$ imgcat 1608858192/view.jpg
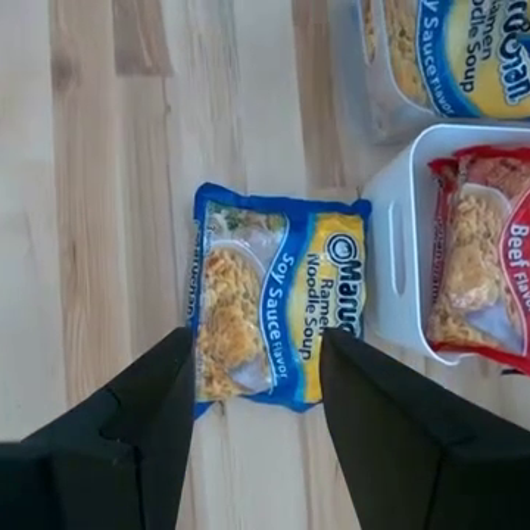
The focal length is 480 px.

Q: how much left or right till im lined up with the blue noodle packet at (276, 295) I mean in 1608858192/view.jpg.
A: right: 1.1 inches
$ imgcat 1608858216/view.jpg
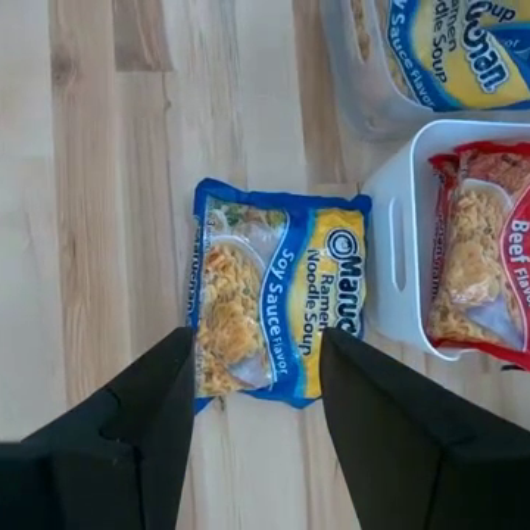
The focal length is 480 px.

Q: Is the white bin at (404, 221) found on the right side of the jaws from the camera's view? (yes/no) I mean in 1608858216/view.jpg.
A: yes
